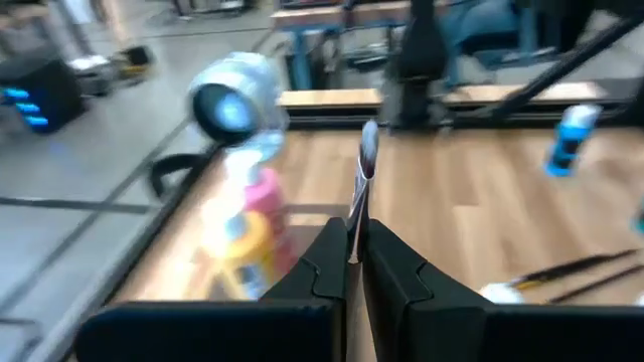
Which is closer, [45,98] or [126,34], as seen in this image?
[45,98]

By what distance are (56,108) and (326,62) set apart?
2.440 meters

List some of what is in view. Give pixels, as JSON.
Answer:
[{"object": "brush", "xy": [363, 165]}]

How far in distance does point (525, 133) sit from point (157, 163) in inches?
24.77

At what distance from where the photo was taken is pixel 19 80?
8.392 feet

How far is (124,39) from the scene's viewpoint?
4.467 m

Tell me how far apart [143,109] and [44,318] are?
215.2 cm

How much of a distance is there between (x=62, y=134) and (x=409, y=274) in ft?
11.798

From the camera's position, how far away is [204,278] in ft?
1.323

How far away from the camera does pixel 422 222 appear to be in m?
0.434

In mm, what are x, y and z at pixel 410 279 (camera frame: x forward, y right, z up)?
(66, 17, -19)

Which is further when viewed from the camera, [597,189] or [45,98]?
[45,98]

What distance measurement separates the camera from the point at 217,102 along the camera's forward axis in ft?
1.667

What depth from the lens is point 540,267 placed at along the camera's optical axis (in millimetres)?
362

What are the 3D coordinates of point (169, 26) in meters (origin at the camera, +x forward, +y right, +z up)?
(5.138, -2.457, 2.500)

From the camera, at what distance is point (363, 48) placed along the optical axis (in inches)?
107.79

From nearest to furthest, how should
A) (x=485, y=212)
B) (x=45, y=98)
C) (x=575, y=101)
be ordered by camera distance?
(x=485, y=212) < (x=575, y=101) < (x=45, y=98)

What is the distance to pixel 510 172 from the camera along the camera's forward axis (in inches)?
19.28
